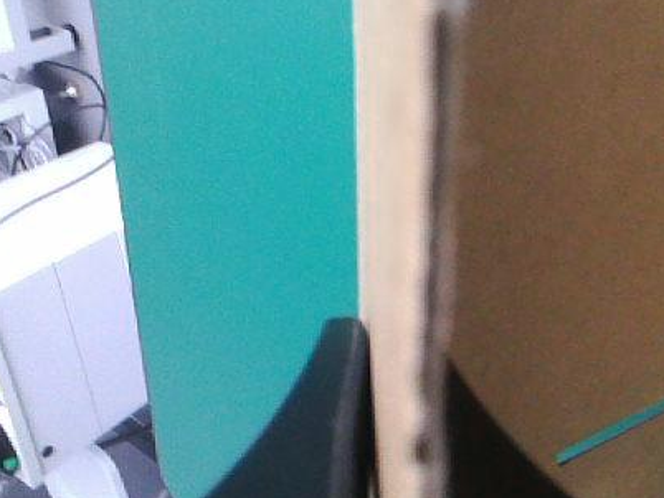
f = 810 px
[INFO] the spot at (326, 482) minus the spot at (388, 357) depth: -2.7 centimetres.
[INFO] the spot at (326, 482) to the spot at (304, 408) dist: 1.5 centimetres.
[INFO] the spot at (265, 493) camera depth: 7.7 centimetres.
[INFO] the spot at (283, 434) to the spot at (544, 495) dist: 2.7 centimetres.
